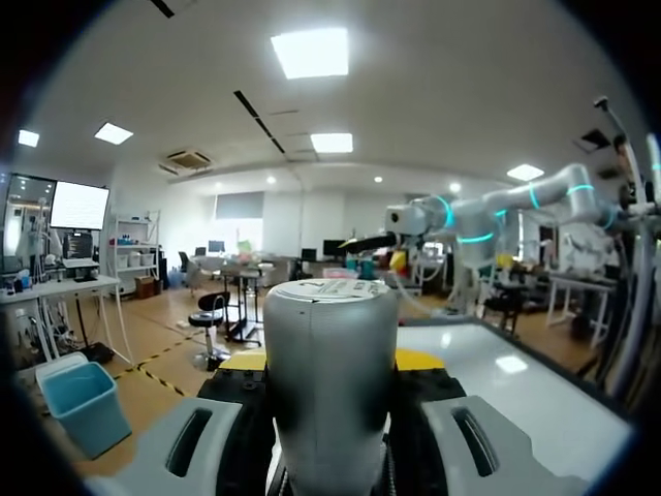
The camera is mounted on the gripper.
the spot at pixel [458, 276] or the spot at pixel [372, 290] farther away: The spot at pixel [458, 276]
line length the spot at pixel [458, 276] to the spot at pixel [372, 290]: 8 ft
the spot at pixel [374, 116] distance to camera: 8 ft
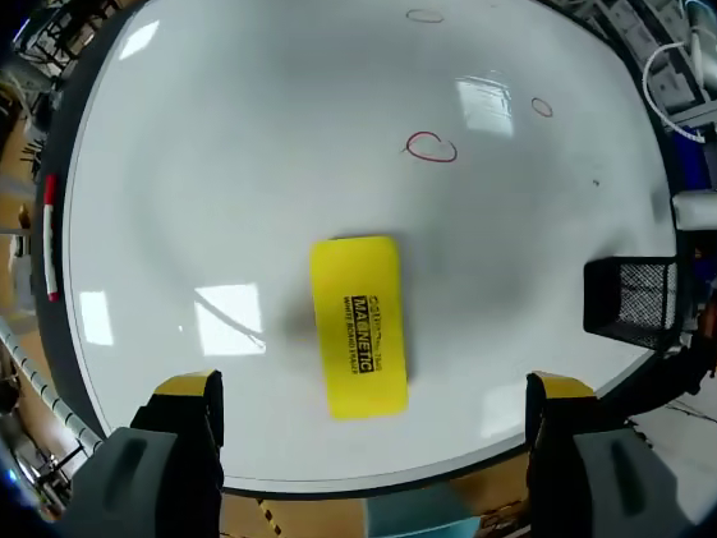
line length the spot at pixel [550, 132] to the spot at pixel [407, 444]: 1 ft
